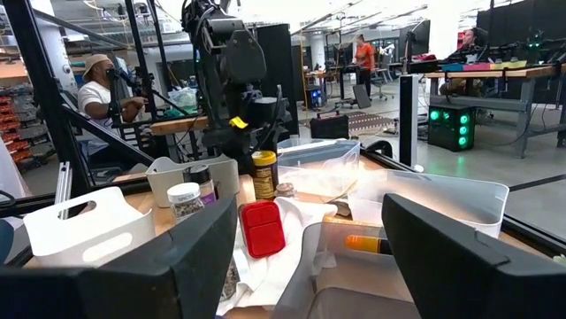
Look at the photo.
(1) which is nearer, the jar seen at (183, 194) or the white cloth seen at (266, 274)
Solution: the white cloth
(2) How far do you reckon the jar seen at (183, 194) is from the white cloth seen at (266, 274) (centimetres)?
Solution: 15.9 cm
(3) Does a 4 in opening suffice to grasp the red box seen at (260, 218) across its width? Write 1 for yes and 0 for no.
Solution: 1
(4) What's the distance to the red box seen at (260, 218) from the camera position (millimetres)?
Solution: 361 mm
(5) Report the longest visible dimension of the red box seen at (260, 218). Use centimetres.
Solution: 6.9 cm
